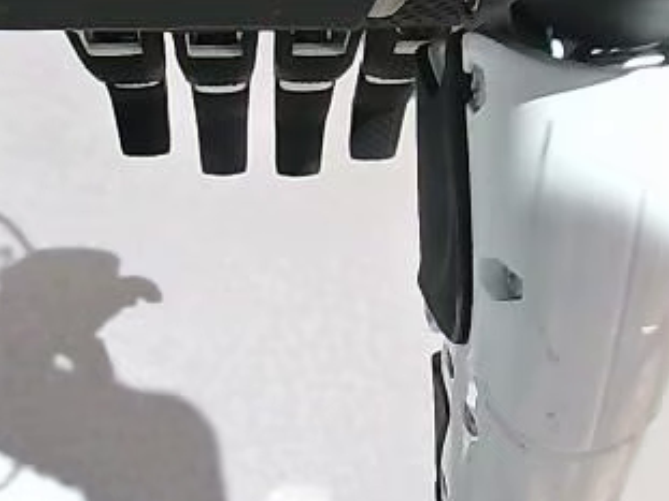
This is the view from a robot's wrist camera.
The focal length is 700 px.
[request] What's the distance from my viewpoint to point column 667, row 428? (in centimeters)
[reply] Approximately 73.1 cm.
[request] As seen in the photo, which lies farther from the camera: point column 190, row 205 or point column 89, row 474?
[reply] Point column 190, row 205.
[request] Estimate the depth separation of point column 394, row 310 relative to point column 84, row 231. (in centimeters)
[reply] Approximately 10.1 cm.
